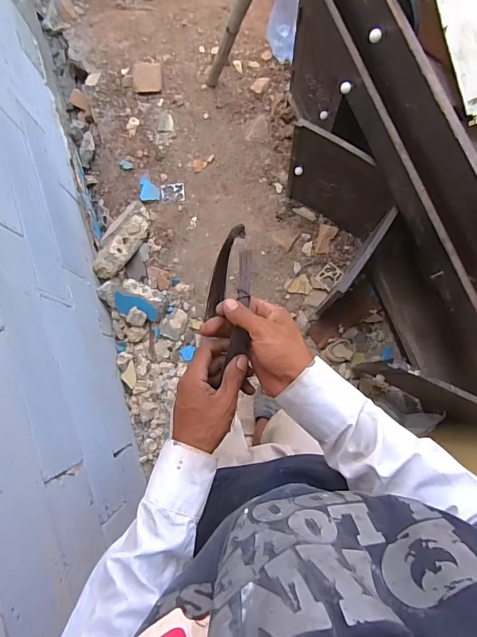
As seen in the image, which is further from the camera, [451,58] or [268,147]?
[268,147]

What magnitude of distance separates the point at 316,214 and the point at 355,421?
4.238ft

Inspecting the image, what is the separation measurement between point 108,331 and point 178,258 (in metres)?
0.405

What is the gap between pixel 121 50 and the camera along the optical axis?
190.1 cm

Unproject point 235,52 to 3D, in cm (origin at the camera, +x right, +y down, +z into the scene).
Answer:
(-1.5, -122.3, 185.0)

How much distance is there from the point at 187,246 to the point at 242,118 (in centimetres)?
62.4

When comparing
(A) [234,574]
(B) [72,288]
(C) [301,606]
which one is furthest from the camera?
(B) [72,288]

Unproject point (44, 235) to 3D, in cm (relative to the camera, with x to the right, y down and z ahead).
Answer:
(-59.5, -25.4, 120.8)

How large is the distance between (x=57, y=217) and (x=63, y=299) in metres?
0.388

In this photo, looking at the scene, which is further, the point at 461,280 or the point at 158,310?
the point at 158,310

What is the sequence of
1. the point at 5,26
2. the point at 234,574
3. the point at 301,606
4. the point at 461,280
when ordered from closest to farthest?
the point at 301,606
the point at 234,574
the point at 461,280
the point at 5,26

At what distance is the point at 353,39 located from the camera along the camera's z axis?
38.88 inches

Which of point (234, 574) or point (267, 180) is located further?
point (267, 180)

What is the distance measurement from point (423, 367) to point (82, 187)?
1.618m

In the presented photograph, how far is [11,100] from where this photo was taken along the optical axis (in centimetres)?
133.0

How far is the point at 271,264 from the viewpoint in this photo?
1.566 metres

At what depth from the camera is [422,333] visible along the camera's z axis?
1529 mm

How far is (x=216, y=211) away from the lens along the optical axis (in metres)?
1.672

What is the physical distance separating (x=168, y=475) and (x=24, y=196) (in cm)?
105.3

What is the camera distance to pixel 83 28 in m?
1.997

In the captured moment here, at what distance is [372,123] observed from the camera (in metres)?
1.017

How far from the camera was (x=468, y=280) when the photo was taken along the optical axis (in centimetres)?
89.7

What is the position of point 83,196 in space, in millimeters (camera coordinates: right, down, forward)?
(-696, -547, 1776)
